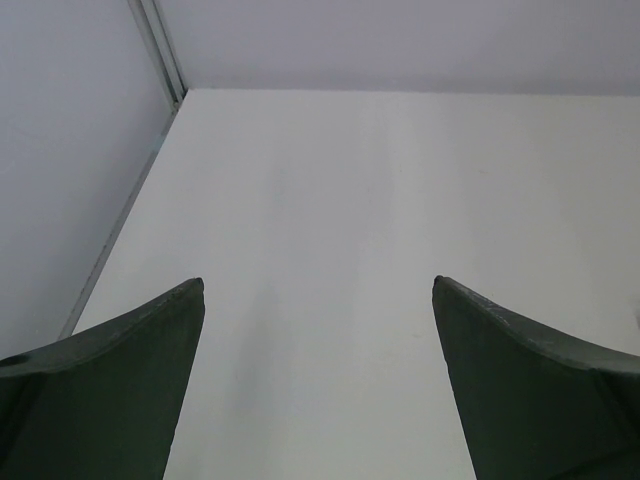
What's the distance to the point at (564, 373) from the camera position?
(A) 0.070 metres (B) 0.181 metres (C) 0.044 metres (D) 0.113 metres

(A)

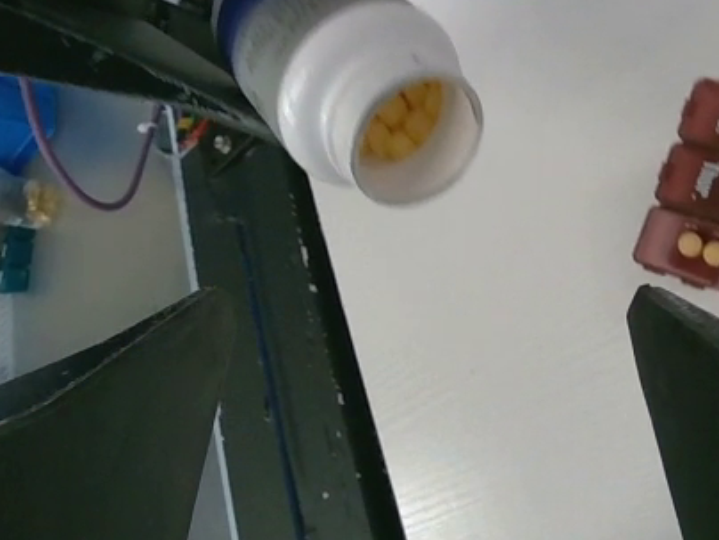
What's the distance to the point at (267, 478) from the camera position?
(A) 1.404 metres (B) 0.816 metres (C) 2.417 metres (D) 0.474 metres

(D)

